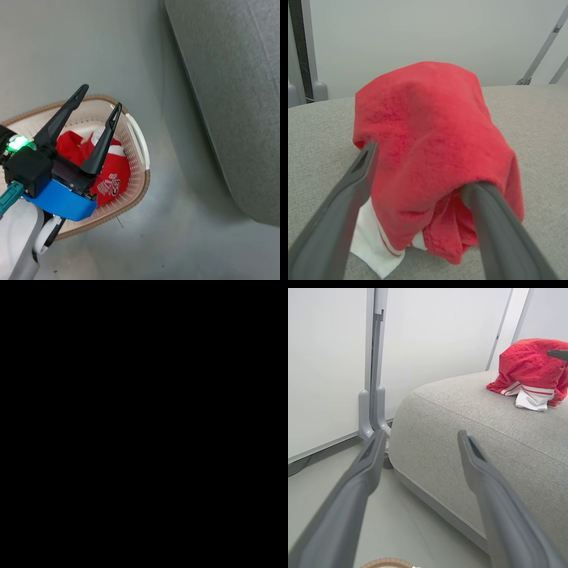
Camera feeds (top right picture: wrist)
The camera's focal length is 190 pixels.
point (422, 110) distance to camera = 11.7 cm
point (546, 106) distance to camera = 45.7 cm
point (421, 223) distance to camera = 10.9 cm
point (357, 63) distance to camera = 56.3 cm
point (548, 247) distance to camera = 20.1 cm
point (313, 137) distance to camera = 24.5 cm
